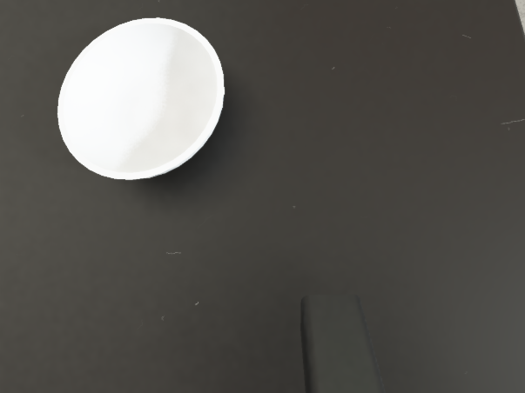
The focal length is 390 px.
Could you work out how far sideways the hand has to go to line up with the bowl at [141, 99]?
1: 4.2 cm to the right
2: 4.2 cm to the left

2

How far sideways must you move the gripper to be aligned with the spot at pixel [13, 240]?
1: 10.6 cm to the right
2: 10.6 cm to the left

2

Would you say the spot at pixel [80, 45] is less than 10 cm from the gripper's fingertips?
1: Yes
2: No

2

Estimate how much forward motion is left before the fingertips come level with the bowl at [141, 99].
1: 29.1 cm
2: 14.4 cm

2

